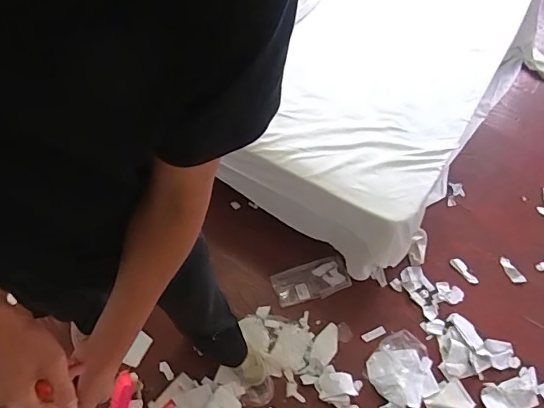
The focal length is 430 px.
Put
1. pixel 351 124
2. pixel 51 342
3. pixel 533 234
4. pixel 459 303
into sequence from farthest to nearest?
pixel 533 234 → pixel 459 303 → pixel 351 124 → pixel 51 342

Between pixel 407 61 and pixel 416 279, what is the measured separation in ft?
2.708

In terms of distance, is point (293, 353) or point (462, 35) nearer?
point (293, 353)

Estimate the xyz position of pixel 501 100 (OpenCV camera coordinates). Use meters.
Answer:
(1.029, -0.464, 2.013)

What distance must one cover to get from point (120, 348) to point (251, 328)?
955 millimetres

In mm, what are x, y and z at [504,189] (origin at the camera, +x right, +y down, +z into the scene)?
(969, -57, 1861)

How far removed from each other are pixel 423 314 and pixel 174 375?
0.904 m

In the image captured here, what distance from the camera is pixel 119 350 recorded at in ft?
1.903

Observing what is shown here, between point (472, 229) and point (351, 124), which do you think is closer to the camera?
point (351, 124)

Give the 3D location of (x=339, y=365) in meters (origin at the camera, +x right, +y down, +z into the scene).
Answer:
(0.227, 0.550, 1.463)

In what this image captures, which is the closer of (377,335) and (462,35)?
(377,335)

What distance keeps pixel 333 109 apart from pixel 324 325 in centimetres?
75.9

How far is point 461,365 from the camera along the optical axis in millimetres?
1502

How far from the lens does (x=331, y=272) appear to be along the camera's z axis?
5.282 ft

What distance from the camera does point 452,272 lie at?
65.09 inches

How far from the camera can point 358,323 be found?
154.8 cm

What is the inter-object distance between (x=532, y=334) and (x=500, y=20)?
1.144 m

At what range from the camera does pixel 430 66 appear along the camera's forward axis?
162.9 centimetres

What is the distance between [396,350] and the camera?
1.490 metres

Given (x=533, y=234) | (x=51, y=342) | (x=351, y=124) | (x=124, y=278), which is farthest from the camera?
(x=533, y=234)

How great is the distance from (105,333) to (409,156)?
1041 mm

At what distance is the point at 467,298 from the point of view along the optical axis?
5.312 ft

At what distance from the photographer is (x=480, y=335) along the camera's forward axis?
5.093 ft
